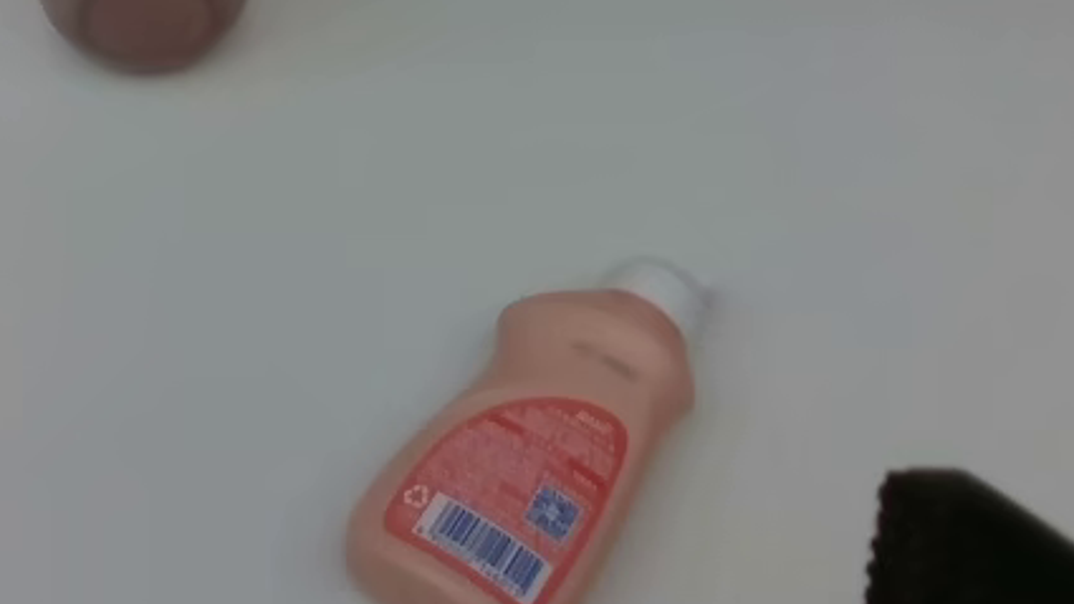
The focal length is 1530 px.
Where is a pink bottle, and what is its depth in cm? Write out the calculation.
Pixel: (483, 531)
Edges: (462, 394), (629, 504)
Size in pixels = sqrt((629 - 462)**2 + (504 - 394)**2) = 200 px
True size ~ 4.7 cm
Depth = focal length * true size / size in pixels = 1530 * 4.7 / 200 = 36.0 cm
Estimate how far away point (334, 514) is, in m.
0.388
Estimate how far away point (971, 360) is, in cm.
42.2
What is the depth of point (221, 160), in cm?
44.9
